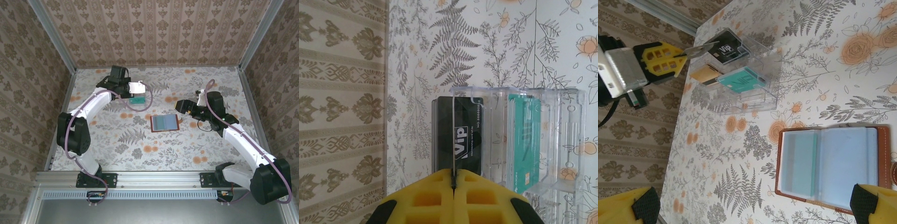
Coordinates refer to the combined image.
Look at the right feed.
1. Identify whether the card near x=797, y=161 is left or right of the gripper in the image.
right
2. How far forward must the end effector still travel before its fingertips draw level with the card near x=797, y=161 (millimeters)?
165
